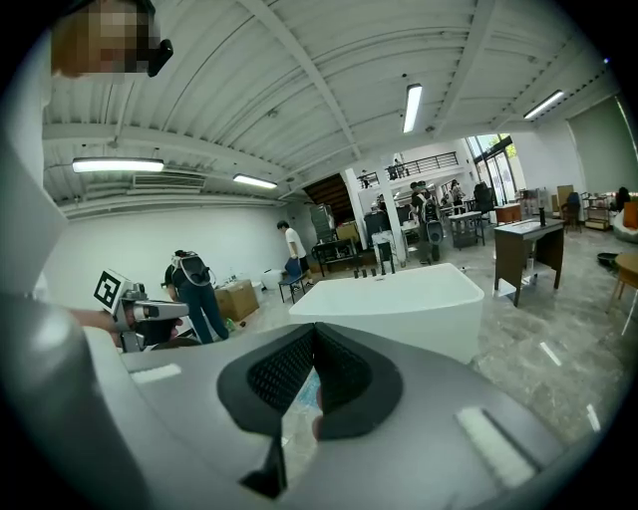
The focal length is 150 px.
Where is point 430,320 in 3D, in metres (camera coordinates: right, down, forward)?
(0.709, 0.426, 0.775)

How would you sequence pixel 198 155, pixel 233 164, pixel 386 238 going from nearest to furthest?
pixel 198 155
pixel 233 164
pixel 386 238

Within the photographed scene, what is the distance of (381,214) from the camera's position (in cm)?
372.4

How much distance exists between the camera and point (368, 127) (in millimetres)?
2301

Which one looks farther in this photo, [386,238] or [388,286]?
[386,238]

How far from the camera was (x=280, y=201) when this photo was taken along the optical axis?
16.376 feet

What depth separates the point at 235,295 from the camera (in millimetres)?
2616

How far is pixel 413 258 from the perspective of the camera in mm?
3303

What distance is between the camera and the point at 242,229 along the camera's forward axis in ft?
13.473

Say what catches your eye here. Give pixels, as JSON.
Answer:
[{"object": "tub", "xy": [399, 305]}, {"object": "teal mat", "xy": [303, 390]}]

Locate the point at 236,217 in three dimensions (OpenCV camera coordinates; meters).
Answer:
(-2.333, -1.018, 3.982)

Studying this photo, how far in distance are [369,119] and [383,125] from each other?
440 millimetres

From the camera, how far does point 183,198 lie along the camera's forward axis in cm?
221.1

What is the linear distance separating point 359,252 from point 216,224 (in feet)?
12.733

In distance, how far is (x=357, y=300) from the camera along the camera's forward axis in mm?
1576

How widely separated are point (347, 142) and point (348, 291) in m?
3.050

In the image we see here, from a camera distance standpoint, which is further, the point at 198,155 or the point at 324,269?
the point at 324,269

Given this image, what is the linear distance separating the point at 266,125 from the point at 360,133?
72.93 inches
